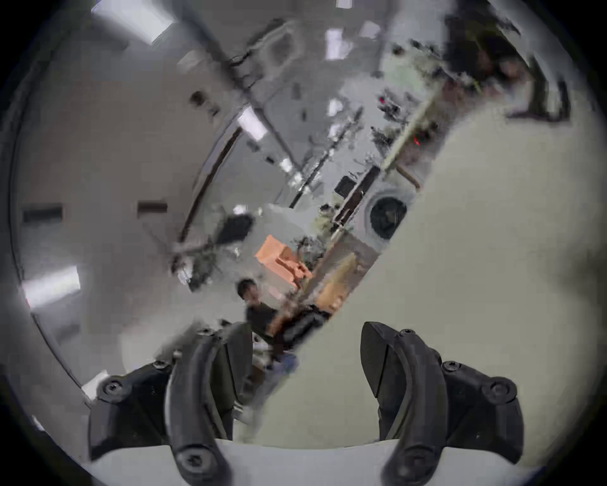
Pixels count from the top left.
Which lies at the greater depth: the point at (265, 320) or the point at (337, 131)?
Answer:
point at (337, 131)
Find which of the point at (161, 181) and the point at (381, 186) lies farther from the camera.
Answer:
point at (161, 181)
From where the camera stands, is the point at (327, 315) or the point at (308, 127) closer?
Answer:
point at (327, 315)
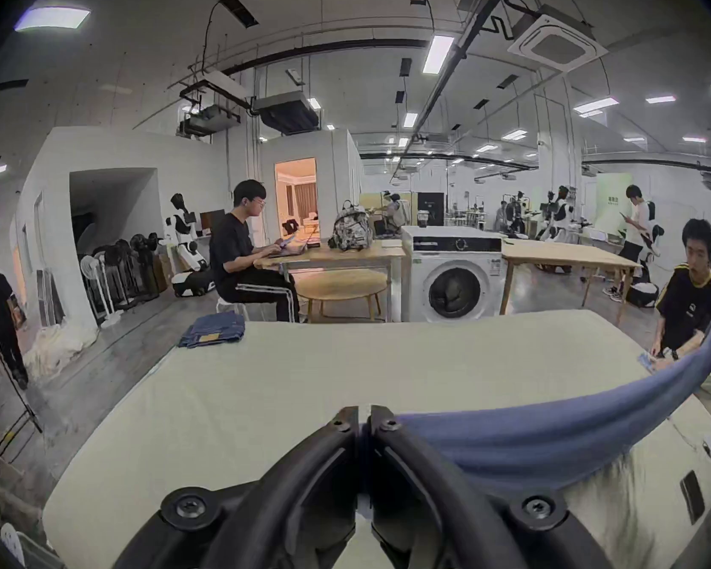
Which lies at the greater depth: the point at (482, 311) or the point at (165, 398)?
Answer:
point at (482, 311)
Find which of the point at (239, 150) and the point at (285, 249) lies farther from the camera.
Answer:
point at (239, 150)
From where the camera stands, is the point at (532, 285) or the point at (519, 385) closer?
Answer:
point at (519, 385)
